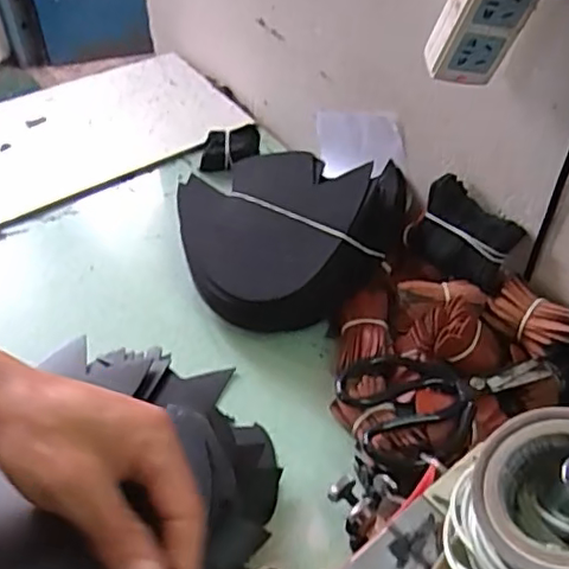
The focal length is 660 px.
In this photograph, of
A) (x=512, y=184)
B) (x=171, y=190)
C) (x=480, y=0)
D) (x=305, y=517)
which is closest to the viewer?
(x=480, y=0)

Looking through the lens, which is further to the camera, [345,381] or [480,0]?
[345,381]

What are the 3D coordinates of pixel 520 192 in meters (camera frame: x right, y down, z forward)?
(0.207, -0.080, 0.579)

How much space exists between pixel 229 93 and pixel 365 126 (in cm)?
26.0

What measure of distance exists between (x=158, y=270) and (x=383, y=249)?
237 mm

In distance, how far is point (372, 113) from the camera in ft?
2.269

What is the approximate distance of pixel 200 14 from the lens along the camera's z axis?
88.7cm

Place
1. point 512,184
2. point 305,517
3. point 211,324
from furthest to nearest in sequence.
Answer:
point 211,324, point 512,184, point 305,517

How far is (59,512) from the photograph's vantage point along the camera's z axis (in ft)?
0.938

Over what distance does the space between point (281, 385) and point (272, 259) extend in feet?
0.397

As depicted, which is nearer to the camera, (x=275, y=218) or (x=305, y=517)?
(x=305, y=517)

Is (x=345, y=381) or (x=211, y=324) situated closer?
(x=345, y=381)

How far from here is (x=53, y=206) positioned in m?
0.734

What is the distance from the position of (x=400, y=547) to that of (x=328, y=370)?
10.23 inches

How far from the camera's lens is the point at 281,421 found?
57.3 cm

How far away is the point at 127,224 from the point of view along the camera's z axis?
73.9cm

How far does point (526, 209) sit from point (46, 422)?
0.446 m

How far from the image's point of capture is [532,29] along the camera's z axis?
0.471m

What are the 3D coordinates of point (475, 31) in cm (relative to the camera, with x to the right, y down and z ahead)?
(13.7, -18.1, 47.5)

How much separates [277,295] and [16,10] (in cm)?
184.5

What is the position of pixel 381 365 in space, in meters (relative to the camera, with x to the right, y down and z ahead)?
(0.085, 0.072, 0.580)

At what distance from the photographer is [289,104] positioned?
0.808 m

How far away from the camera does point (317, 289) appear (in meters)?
0.628
